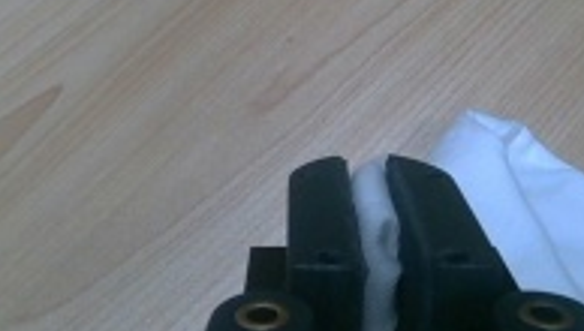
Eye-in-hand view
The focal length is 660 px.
Input: Please report the distance between the lens and the point at (152,151). Round it. Use a full sentence.
Output: From where the picture was taken, the point at (152,151) is about 20 cm away.
Input: Is distance camera to the point at (459,299) smaller than 17 cm? (Y/N)
Output: Y
Input: Which object, the point at (486,284) or the point at (564,221), has more distance to the camera? Use a full sentence.
Output: Between the point at (486,284) and the point at (564,221), the more distant from the lens is the point at (564,221).
